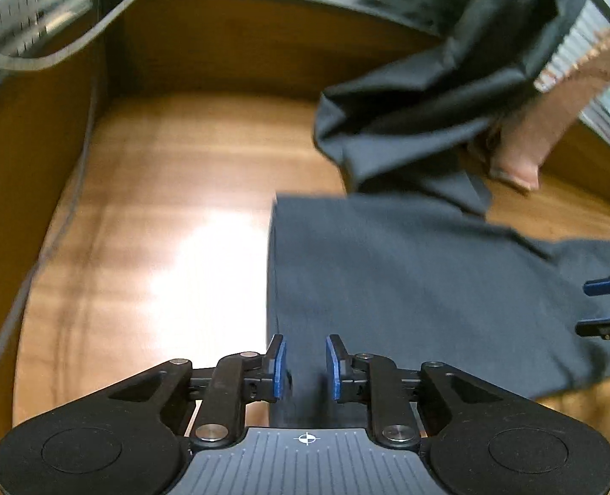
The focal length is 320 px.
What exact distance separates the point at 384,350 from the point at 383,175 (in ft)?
0.535

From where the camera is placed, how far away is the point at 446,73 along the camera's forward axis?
23.8 centimetres

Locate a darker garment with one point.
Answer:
(430, 108)

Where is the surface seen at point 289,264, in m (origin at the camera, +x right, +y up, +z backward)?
(-0.011, -0.012, -0.233)

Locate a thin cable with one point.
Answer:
[18, 305]

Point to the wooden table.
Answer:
(175, 189)

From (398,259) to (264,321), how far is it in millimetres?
119

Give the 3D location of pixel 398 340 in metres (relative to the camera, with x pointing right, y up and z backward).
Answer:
(0.068, -0.068, -0.218)

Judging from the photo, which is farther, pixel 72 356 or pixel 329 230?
pixel 329 230

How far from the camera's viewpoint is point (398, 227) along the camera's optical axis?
26.6cm

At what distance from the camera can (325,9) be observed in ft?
0.811

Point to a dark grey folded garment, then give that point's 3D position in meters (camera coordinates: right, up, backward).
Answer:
(396,283), at (0.072, -0.028, -0.242)

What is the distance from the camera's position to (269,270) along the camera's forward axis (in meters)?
0.227

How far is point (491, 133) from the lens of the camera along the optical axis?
13.45 inches

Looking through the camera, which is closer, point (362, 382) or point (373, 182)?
point (362, 382)

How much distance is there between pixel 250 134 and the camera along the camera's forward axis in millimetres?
301

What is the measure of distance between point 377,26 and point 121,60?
279mm

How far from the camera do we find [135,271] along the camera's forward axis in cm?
20.5

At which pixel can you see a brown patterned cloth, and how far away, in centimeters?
[540, 113], 32.2 centimeters

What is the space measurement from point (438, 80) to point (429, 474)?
11.89 inches

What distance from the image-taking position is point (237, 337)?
0.198m

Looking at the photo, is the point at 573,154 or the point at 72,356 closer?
the point at 72,356
